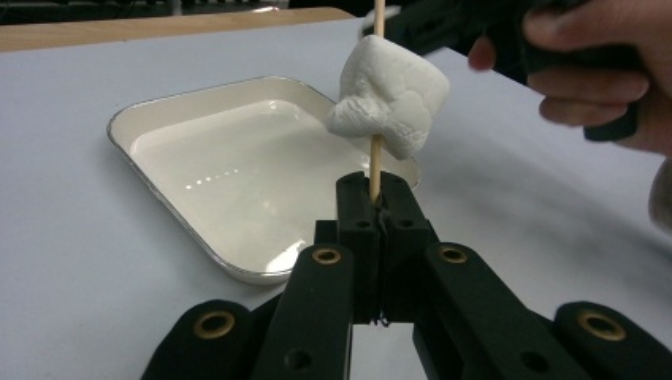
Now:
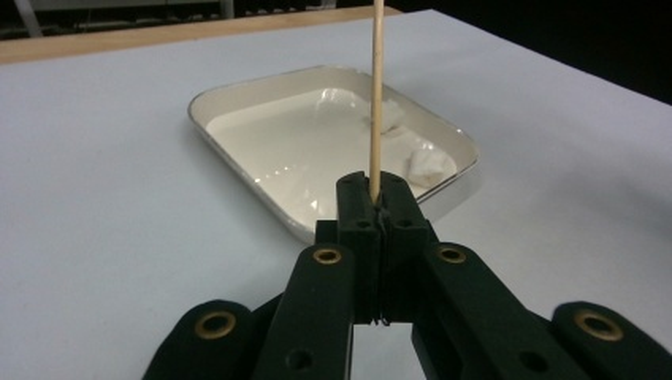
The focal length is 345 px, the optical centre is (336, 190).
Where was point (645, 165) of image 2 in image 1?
[576, 180]
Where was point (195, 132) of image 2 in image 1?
[115, 154]
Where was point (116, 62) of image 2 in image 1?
[23, 64]
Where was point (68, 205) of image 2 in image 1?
out of view
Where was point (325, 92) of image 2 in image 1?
[268, 104]
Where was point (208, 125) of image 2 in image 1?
[132, 144]
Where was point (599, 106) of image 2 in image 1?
[538, 120]
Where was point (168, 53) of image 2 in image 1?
[91, 55]
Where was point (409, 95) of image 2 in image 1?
hidden
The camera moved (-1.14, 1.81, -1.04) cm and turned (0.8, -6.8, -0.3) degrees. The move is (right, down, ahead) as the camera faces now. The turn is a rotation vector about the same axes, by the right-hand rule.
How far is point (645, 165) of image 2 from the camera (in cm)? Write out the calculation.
In image 1: (576, 180)
Lens distortion: small
With the camera's turn undone = (576, 180) rotated by (-0.8, 6.8, 0.3) degrees = (643, 186)
Disparity in y = 186 - 165 = 21 px
Pixels from centre = 186 - 190 = -4 px
Depth = (focal length · move down - pixels from centre · move ahead) / disparity = (345 · 1.81 - (-4) · (-1.04)) / 21 = (624.45 - 4.16) / 21 = 620.29 / 21 = 29.5 cm
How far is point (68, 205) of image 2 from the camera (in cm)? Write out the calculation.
In image 1: out of view, so can't triangulate
Depth by eye ≈ 16.9 cm
